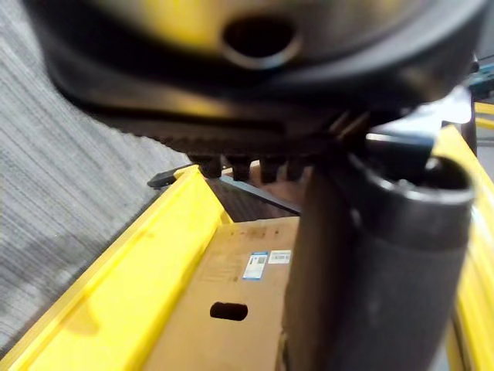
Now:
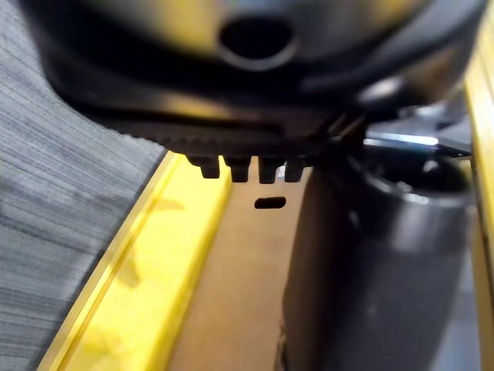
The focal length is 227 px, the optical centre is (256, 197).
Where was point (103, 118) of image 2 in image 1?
on the gripper
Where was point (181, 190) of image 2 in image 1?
[127, 278]
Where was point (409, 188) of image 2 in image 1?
on the gripper
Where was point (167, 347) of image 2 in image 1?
out of view
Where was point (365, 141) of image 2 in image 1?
moved
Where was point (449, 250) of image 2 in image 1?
on the gripper
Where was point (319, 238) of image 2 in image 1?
on the gripper
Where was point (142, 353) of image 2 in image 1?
out of view
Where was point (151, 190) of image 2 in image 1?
[90, 275]
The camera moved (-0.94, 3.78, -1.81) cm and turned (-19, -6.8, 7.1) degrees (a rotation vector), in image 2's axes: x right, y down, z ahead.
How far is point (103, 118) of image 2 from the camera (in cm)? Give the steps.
In image 1: it moves with the camera, so can't triangulate
Depth ≈ 5.0 cm
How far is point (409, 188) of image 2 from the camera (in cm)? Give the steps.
In image 1: it moves with the camera, so can't triangulate
Depth ≈ 4.6 cm
